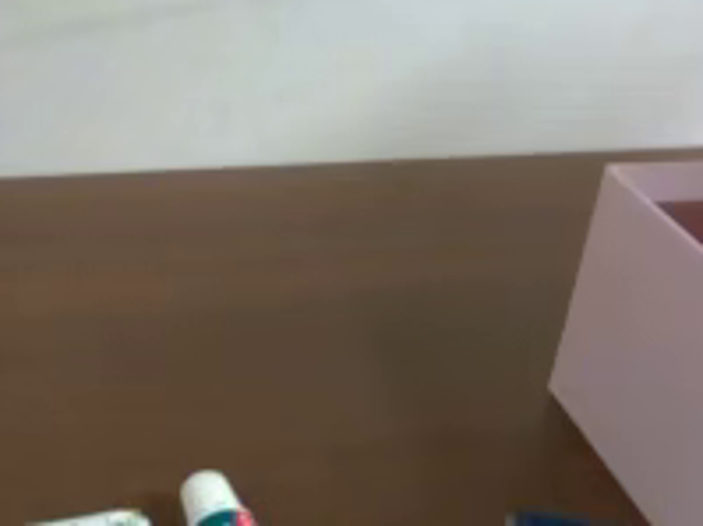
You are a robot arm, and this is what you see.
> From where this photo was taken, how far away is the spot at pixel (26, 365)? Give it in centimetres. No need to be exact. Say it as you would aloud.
forty-five centimetres
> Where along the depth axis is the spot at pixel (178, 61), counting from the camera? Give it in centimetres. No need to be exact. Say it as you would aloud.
sixty-two centimetres
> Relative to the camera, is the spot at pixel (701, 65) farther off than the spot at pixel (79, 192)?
yes
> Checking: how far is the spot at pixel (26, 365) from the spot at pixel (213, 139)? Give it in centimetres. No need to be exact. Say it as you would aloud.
twenty-three centimetres
